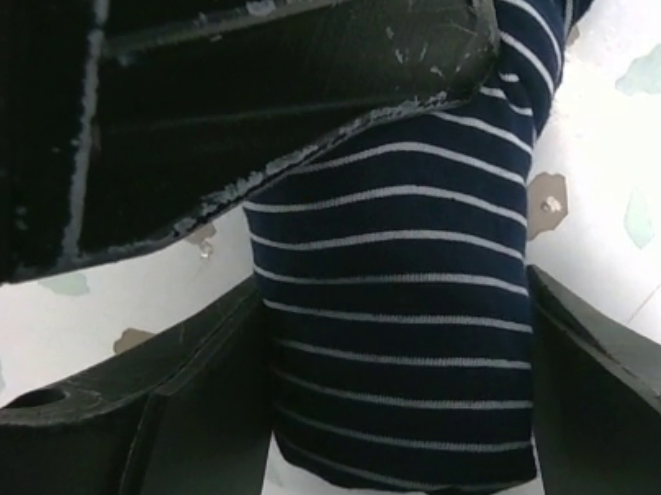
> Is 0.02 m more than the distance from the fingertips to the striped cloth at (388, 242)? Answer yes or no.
No.
